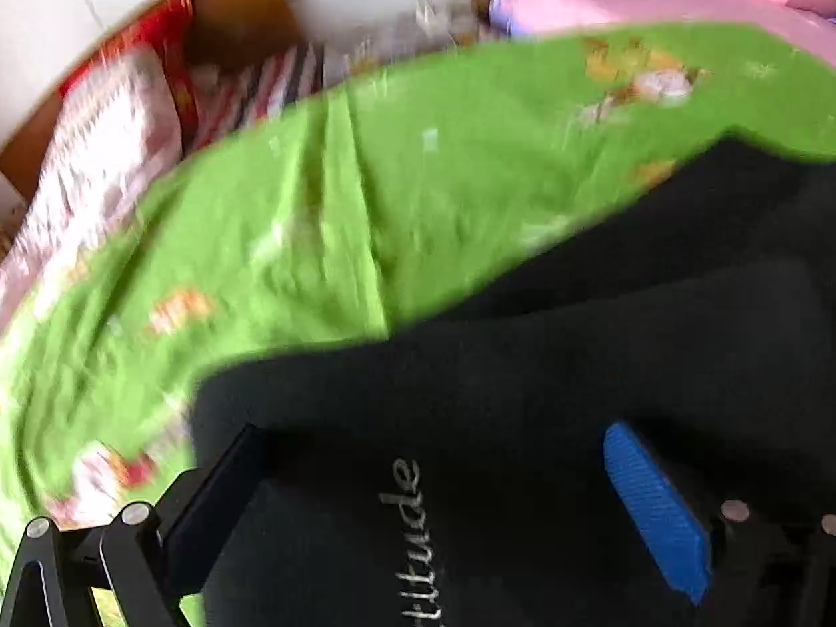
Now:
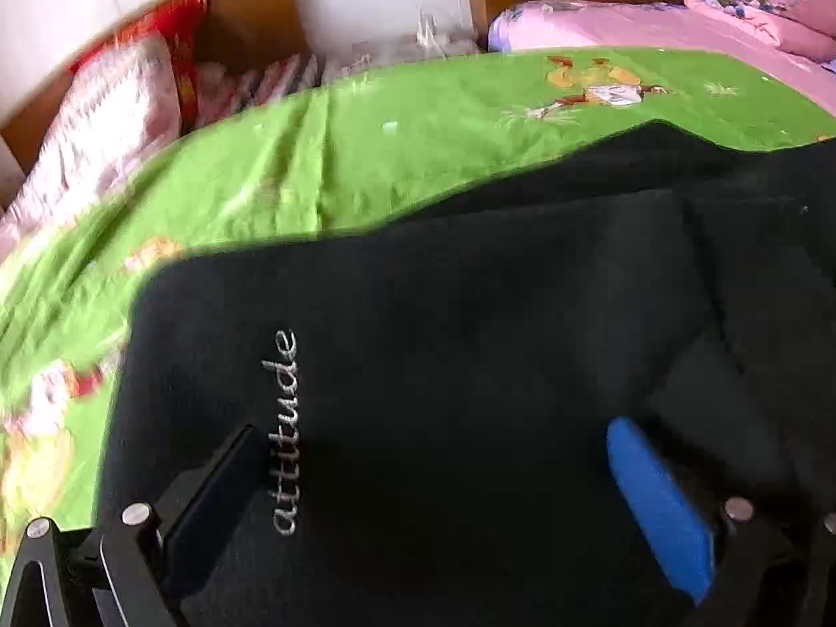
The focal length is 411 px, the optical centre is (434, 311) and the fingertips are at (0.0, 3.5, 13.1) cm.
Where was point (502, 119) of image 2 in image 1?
[557, 123]
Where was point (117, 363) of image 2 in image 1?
[168, 451]
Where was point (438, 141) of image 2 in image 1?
[491, 154]
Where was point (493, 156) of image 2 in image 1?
[561, 172]
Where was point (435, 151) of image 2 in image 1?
[492, 169]
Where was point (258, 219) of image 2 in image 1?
[302, 266]
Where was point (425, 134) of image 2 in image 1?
[473, 146]
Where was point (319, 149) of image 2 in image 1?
[354, 169]
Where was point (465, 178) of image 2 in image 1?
[538, 207]
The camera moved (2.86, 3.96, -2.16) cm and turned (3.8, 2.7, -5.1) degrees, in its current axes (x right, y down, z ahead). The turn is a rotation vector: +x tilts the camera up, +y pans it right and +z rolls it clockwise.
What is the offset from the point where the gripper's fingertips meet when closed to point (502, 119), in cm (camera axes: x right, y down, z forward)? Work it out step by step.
Match in image 1: (557, 123)
Lens distortion: large, but it mostly cancels out here
Without the rotation = (557, 123) rotated by (-3.8, -2.7, 5.1) degrees = (548, 168)
Parallax in y = 168 − 119 = 49 px
Pixels from centre = 168 − 311 = -143 px
Depth = (focal length × move down − pixels from centre × move ahead) / parallax = (411 × 3.96 − (-143) × (-2.16)) / 49 = (1627.56 − 308.88) / 49 = 1318.68 / 49 = 26.9 cm
Right of the camera ≈ 4.9 cm
Down from the camera ≈ -13.7 cm
From the fingertips = (right, down, depth) − fingertips = (4.9, -13.7, 26.9) − (0.0, 3.5, 13.1) = (4.9, -17.2, 13.8) cm
Between the fingers? no
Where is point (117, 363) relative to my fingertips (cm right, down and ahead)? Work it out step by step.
Match in image 1: (168, 451)
Lens distortion: too large to triangulate
Depth ≈ 17.8 cm
Right of the camera ≈ -17.8 cm
Down from the camera ≈ 2.9 cm
From the fingertips = (right, down, depth) − fingertips = (-17.8, 2.9, 17.8) − (0.0, 3.5, 13.1) = (-17.8, -0.6, 4.7) cm
Between the fingers? no
